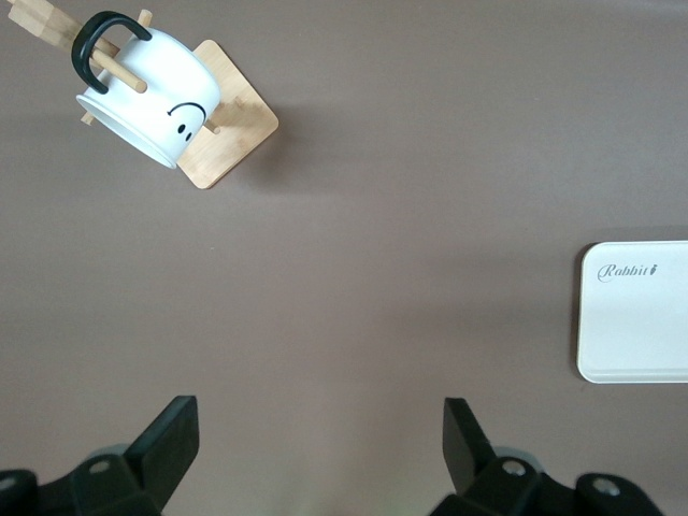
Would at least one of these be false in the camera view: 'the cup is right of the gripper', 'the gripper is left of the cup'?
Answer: yes
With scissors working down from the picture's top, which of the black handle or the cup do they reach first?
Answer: the black handle
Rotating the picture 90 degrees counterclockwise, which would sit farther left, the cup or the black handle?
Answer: the black handle
